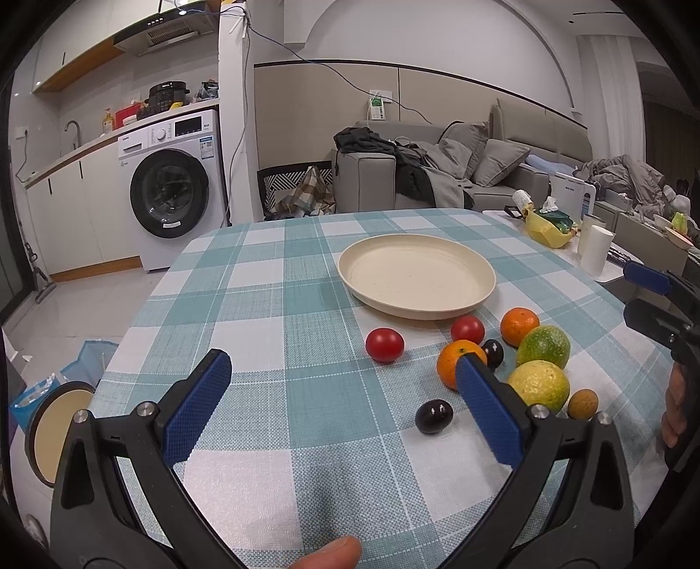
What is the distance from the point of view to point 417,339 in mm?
244

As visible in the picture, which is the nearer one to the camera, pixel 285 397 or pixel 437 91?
pixel 285 397

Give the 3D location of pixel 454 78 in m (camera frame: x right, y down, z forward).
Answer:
(0.910, -1.593, 1.623)

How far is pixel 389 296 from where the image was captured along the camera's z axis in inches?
11.93

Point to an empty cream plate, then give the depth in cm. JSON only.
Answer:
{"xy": [416, 274], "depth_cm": 34.5}

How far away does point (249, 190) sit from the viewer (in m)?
1.308

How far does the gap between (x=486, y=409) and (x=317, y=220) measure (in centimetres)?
52.7

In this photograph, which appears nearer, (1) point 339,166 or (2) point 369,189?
(2) point 369,189

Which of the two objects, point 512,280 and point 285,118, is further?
point 285,118

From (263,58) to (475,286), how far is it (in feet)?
6.512

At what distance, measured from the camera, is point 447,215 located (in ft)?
1.958

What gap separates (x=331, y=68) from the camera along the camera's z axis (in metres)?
1.484

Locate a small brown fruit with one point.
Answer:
(583, 404)

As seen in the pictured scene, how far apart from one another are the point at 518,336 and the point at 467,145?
1.597m

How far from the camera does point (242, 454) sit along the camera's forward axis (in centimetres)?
14.3

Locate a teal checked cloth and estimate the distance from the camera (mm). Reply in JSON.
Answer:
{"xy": [271, 307], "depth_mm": 297}

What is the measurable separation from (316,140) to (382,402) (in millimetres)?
1876

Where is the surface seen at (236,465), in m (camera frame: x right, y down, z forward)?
(-0.070, 0.126, 0.134)

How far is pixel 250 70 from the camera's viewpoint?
3.973 feet

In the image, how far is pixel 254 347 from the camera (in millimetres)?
239
